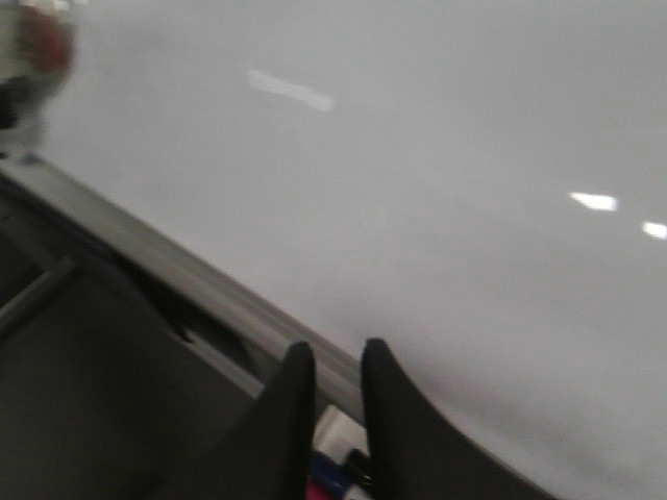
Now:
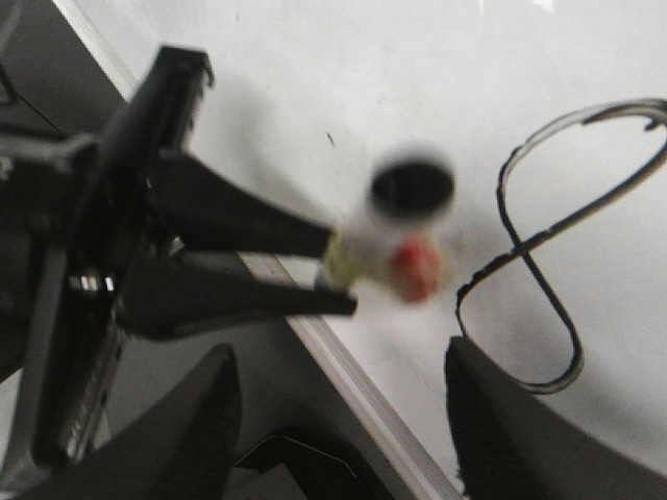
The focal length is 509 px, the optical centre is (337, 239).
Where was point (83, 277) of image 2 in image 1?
out of view
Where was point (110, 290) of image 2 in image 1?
out of view
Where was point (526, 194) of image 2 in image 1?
out of view
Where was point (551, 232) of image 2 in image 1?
out of view
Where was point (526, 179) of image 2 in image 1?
out of view
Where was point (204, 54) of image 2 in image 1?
out of view
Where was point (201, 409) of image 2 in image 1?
on the gripper
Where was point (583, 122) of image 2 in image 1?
out of view
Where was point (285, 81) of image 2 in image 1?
out of view
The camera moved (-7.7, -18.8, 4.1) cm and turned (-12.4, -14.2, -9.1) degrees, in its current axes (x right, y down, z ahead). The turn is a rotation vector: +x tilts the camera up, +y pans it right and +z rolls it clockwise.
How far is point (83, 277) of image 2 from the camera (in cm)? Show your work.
In image 1: out of view, so can't triangulate
Depth ≈ 15.3 cm
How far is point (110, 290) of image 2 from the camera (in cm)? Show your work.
In image 1: out of view, so can't triangulate
Depth ≈ 16.0 cm
